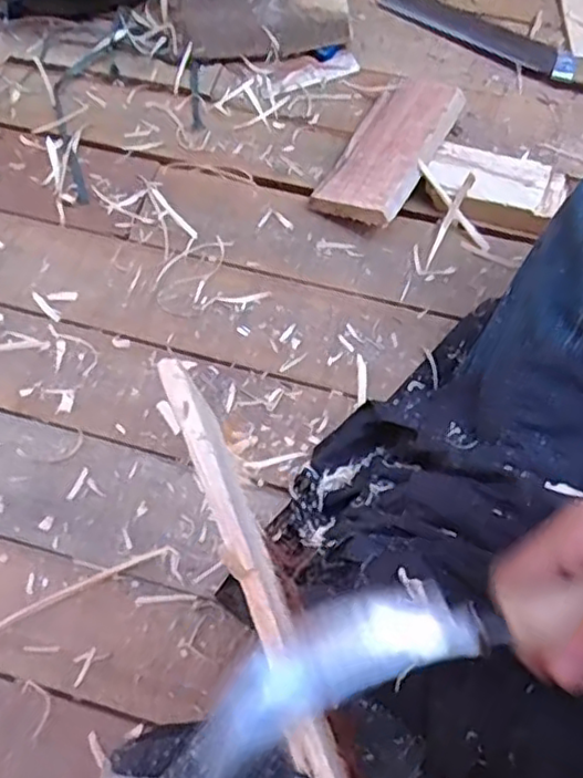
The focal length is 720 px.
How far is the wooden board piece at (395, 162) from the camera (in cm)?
62.8
